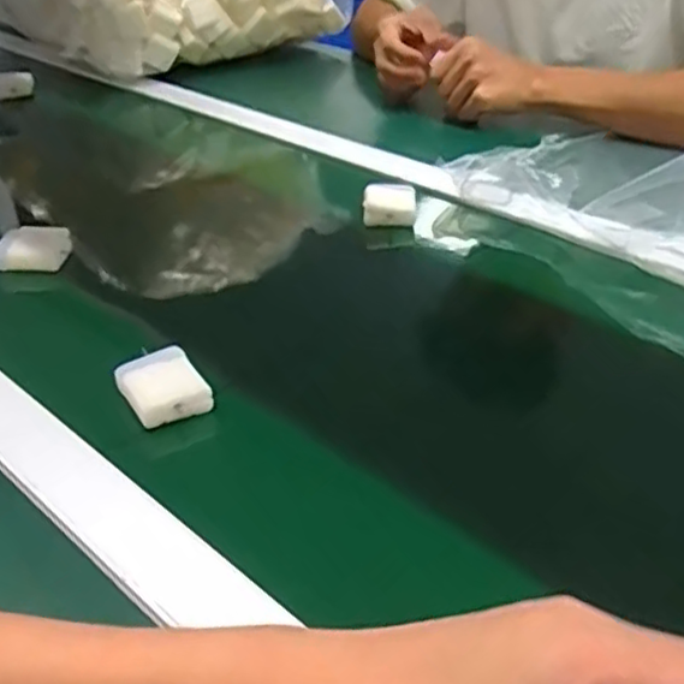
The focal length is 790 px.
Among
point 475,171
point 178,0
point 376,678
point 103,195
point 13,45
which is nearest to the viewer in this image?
point 376,678

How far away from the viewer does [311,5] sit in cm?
108.3

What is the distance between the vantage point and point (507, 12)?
1.01 meters

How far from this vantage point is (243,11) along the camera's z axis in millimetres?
1025

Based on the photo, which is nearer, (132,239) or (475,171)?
(475,171)

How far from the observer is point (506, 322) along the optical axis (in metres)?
1.08

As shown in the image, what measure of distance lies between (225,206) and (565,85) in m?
0.51

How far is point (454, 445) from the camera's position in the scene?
114.2 cm

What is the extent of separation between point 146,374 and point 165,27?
66.8 cm

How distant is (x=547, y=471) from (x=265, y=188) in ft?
1.88

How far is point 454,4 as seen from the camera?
3.485 feet

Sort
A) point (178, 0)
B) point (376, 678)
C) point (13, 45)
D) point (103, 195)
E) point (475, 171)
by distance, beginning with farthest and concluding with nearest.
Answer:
1. point (13, 45)
2. point (103, 195)
3. point (178, 0)
4. point (475, 171)
5. point (376, 678)

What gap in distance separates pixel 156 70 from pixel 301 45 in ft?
0.74

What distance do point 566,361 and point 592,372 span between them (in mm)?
36

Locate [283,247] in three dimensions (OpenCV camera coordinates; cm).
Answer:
(-9.1, -14.6, 123.6)

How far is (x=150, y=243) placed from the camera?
3.669 feet

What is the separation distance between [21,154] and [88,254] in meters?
0.36

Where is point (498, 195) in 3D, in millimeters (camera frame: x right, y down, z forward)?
(132, -124, 684)

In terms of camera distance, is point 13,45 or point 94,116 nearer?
point 94,116

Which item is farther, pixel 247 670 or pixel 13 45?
pixel 13 45

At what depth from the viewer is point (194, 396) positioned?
17.66 inches

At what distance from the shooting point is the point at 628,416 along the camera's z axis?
3.527 feet

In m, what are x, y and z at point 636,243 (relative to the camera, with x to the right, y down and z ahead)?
(0.219, -0.073, 0.601)
